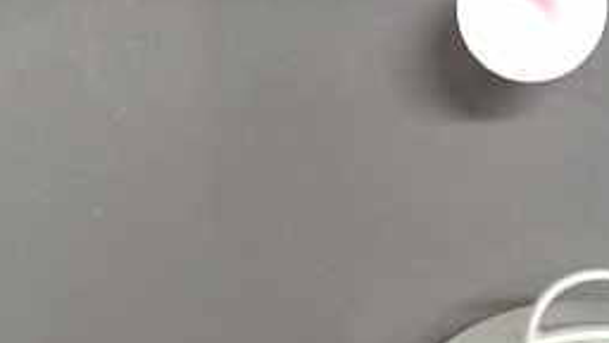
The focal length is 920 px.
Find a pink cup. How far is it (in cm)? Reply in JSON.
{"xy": [531, 8], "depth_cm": 53.4}
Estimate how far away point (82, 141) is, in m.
0.587
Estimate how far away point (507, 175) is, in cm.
57.0
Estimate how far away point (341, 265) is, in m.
0.584
